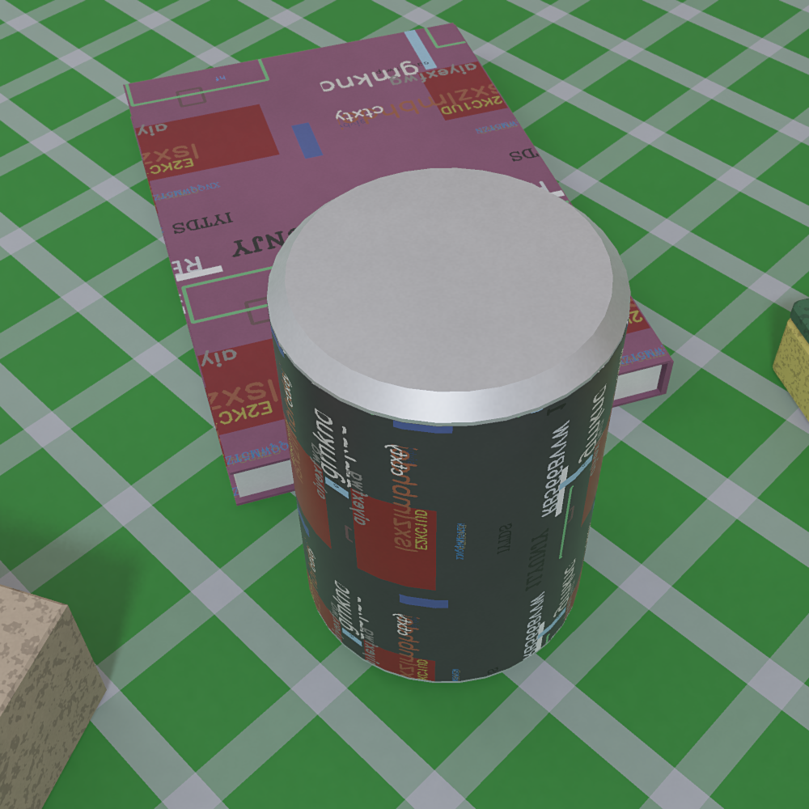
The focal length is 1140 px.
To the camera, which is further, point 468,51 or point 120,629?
point 468,51

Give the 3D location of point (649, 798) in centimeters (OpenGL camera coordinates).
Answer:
(5.8, -9.3, -27.1)

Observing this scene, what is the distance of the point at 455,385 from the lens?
21.0 cm

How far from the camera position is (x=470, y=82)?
1.437 ft

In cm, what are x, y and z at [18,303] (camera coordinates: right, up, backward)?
(-13.0, 3.4, -38.5)

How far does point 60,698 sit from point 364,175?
8.34 inches

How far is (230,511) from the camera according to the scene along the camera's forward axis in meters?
0.327

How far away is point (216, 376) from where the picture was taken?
340 millimetres

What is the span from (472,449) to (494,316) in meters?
0.027

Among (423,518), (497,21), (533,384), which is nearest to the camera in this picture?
(533,384)

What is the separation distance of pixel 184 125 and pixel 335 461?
232 millimetres

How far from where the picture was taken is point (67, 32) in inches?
19.46

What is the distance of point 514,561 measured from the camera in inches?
9.85

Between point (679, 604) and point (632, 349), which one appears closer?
point (679, 604)

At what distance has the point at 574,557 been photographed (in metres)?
0.273

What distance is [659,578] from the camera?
0.310m

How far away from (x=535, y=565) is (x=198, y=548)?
0.353 ft

